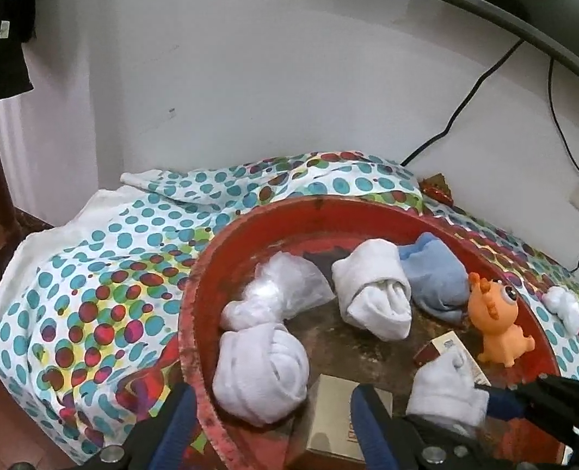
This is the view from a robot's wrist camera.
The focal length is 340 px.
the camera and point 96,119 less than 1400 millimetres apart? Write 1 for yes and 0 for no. 1
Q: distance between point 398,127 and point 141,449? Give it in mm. around 529 millimetres
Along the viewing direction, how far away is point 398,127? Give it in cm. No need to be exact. around 49 centimetres
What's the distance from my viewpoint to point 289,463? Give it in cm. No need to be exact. around 15 centimetres
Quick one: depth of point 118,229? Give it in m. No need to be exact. around 0.51 metres
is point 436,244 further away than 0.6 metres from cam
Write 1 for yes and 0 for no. 0
